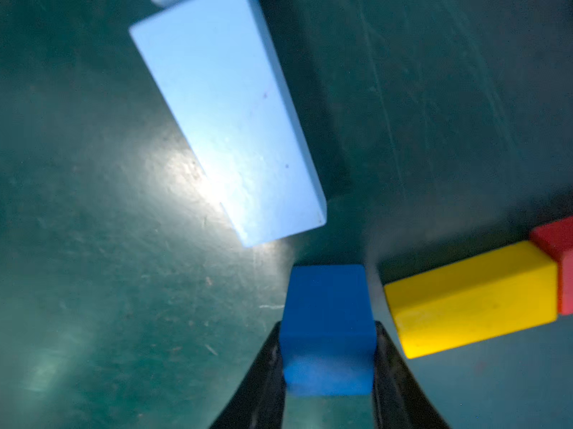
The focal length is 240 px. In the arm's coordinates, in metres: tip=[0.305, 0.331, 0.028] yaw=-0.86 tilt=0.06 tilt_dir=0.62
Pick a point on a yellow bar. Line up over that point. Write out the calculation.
Yellow bar: pixel (473, 297)
Where the gripper would land: (332, 348)
Offset right in the picture: about 0.051 m
Offset up in the picture: about 0.023 m
Picture right, in the arm's axes = (cos(yaw), sin(yaw)) = (cos(-0.86), sin(-0.86)) = (0.652, -0.758)
Picture up, in the arm's axes = (-sin(yaw), cos(yaw)) = (0.758, 0.652)
Move = offset right * picture right + offset up * picture up = 0.051 * (0.652, -0.758) + 0.023 * (0.758, 0.652) = (0.051, -0.024) m
New position = tip + move = (0.305, 0.331) + (0.051, -0.024) = (0.356, 0.307) m
Distance to move = sqrt(0.051^2 + (-0.024)^2) = 0.056 m
Already lined up (within 0.02 m)? 0.056 >= 0.02, so no
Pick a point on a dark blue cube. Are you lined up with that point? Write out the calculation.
Dark blue cube: pixel (327, 304)
Where the gripper would land: (332, 348)
Offset right in the picture: about -0.001 m
Offset up in the picture: about 0.023 m
Picture right, in the arm's axes = (cos(yaw), sin(yaw)) = (cos(-0.86), sin(-0.86)) = (0.652, -0.758)
Picture up, in the arm's axes = (-sin(yaw), cos(yaw)) = (0.758, 0.652)
Move = offset right * picture right + offset up * picture up = -0.001 * (0.652, -0.758) + 0.023 * (0.758, 0.652) = (0.017, 0.016) m
New position = tip + move = (0.305, 0.331) + (0.017, 0.016) = (0.322, 0.347) m
Distance to move = sqrt(0.017^2 + 0.016^2) = 0.023 m
Lined up (within 0.02 m)? 0.023 >= 0.02, so no
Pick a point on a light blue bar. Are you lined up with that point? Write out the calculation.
Light blue bar: pixel (231, 123)
Where the gripper would land: (332, 348)
Offset right in the picture: about -0.029 m
Offset up in the picture: about 0.079 m
Picture right, in the arm's axes = (cos(yaw), sin(yaw)) = (cos(-0.86), sin(-0.86)) = (0.652, -0.758)
Picture up, in the arm's axes = (-sin(yaw), cos(yaw)) = (0.758, 0.652)
Move = offset right * picture right + offset up * picture up = -0.029 * (0.652, -0.758) + 0.079 * (0.758, 0.652) = (0.041, 0.073) m
New position = tip + move = (0.305, 0.331) + (0.041, 0.073) = (0.346, 0.404) m
Distance to move = sqrt(0.041^2 + 0.073^2) = 0.084 m
Lined up (within 0.02 m)? 0.084 >= 0.02, so no
